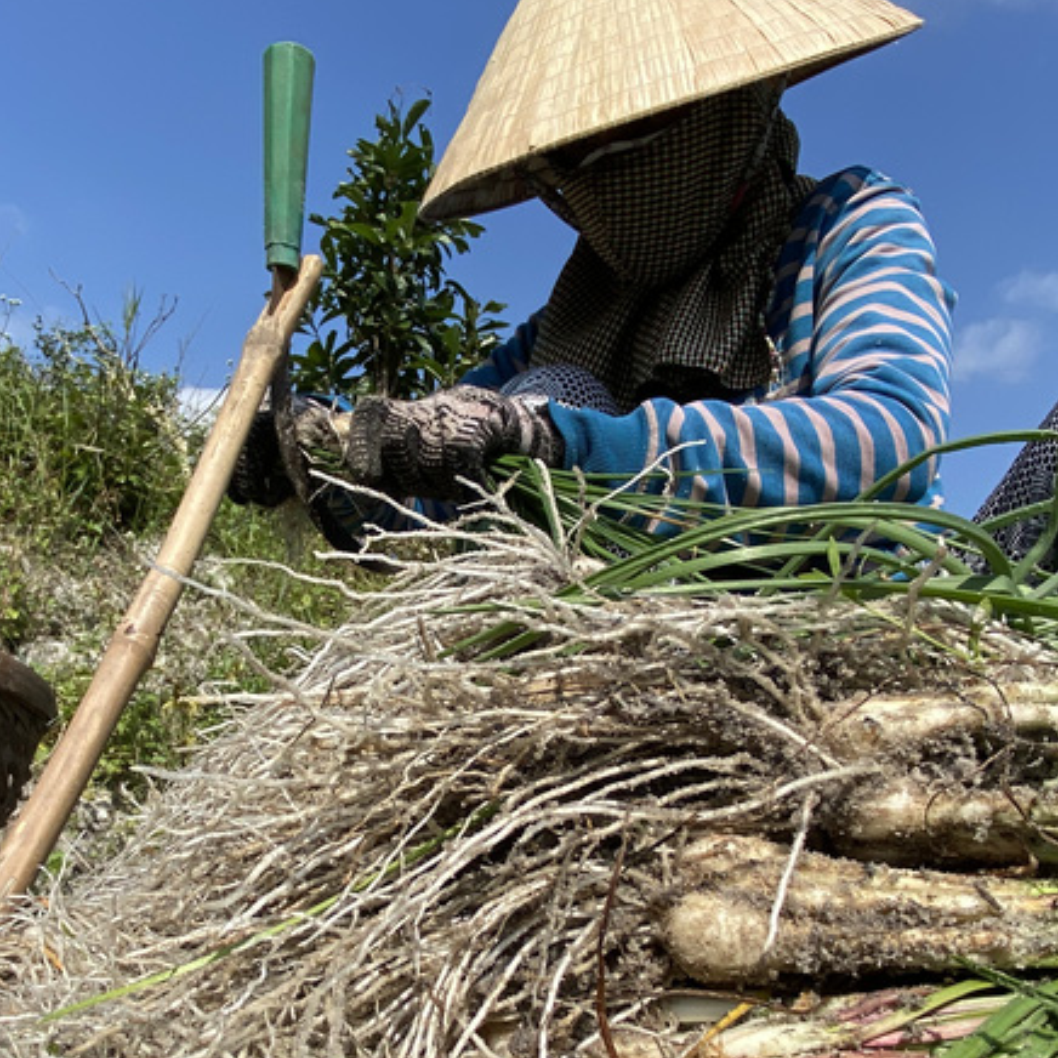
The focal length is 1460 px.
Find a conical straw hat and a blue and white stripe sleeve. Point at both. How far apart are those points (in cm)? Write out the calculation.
Conical straw hat: pixel (641, 32), depth ≈ 114.6 cm
Blue and white stripe sleeve: pixel (826, 372), depth ≈ 113.3 cm
Difference in the image plane ≈ 30.5 cm
Depth difference = 114.6 − 113.3 = 1.3 cm
Total distance = √(difference in the image plane² + depth difference²) = √(30.5² + 1.3²) = 30.5 cm
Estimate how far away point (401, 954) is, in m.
0.625
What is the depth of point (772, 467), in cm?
101.6
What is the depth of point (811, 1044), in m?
0.592
